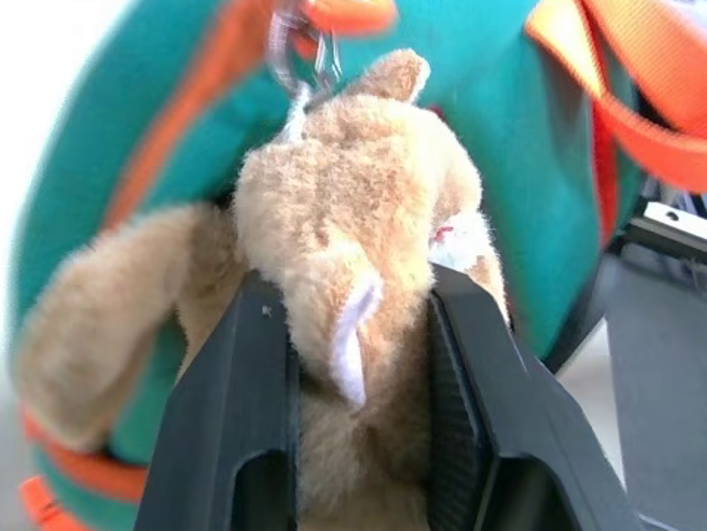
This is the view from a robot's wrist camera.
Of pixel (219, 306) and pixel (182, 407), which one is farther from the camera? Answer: Pixel (219, 306)
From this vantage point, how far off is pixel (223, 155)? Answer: Around 97 mm
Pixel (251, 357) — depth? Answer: Around 65 mm
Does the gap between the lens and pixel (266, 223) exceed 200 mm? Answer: No
